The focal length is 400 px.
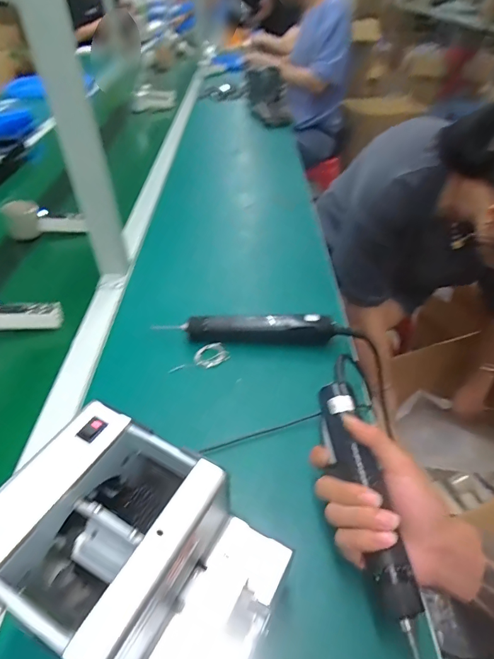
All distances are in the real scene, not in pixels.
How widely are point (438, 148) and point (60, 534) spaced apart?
0.757 meters

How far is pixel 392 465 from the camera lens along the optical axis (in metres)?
0.350

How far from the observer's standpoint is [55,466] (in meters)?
0.272

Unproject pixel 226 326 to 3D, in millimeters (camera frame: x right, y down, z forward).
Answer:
(-28, -4, 558)

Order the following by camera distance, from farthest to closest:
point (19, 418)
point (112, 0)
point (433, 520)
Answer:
point (112, 0) → point (19, 418) → point (433, 520)

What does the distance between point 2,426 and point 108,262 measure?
1.030ft

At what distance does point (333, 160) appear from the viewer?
1952 millimetres

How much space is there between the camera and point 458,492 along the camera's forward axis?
1.056m

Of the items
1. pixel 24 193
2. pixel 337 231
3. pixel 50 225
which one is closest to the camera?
pixel 50 225

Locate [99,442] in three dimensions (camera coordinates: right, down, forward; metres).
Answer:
(-0.104, 0.080, 0.284)

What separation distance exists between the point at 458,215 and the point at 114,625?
0.751m

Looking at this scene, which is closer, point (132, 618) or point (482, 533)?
point (132, 618)

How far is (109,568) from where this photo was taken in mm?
262

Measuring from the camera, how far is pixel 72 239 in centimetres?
81.1

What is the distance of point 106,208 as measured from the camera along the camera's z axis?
615mm

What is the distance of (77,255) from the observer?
0.829 m

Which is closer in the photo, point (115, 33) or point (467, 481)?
point (467, 481)

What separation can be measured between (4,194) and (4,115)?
1.048ft

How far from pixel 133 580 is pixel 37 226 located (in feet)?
2.431

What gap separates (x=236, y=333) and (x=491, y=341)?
92.2cm

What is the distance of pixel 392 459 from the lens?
0.351m

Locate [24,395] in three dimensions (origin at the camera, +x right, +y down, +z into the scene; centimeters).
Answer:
(-36.2, 10.8, 65.5)

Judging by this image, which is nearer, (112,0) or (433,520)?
(433,520)
